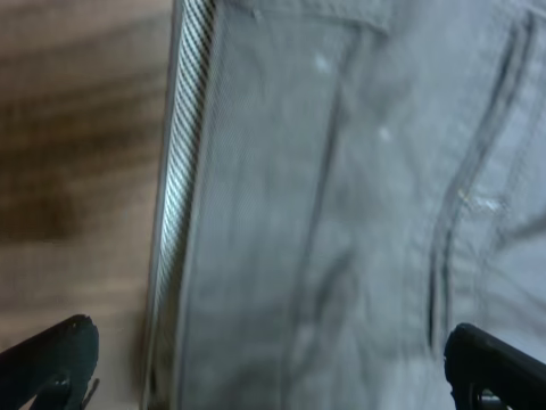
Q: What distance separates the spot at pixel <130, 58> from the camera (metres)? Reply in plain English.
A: In this image, the depth of the spot at pixel <130, 58> is roughly 0.112 m.
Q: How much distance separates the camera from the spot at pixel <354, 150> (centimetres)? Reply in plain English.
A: Measured from the camera, the spot at pixel <354, 150> is 14.1 cm away.
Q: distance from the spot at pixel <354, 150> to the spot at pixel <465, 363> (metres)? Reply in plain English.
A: The spot at pixel <354, 150> and the spot at pixel <465, 363> are 0.081 m apart.
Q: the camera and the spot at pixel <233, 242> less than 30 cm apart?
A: yes
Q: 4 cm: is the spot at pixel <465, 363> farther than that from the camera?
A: yes
